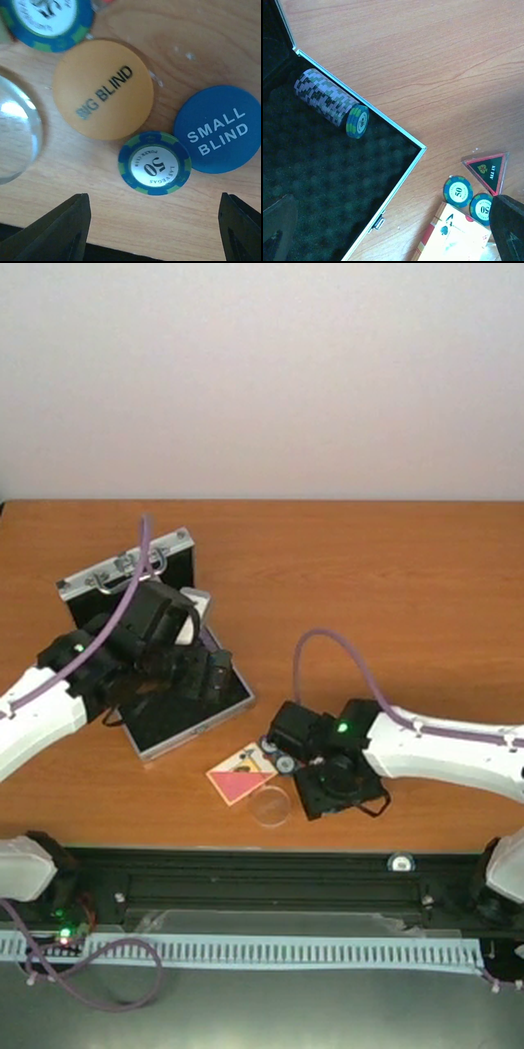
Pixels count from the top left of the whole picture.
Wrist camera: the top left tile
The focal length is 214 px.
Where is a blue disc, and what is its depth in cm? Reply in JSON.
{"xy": [219, 129], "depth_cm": 11.1}
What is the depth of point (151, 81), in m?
0.10
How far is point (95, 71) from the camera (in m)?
0.10
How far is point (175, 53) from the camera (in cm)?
10.1
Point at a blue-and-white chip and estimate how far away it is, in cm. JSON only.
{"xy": [154, 163], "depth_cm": 11.5}
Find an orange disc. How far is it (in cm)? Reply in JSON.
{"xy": [102, 90], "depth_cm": 10.2}
